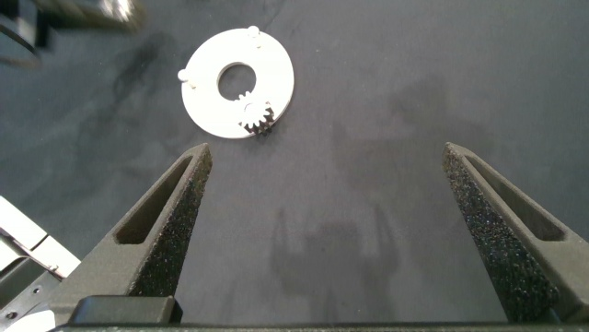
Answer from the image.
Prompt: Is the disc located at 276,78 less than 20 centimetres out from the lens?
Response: no

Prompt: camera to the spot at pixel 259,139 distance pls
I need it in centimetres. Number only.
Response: 34.9

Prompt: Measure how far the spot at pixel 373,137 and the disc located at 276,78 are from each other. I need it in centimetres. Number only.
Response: 13.1

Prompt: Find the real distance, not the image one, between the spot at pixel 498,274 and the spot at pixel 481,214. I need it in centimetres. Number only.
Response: 1.8

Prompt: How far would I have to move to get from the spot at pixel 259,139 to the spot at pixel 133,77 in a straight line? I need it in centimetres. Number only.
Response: 19.4

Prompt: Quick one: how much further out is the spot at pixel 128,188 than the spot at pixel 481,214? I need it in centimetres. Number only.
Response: 26.5

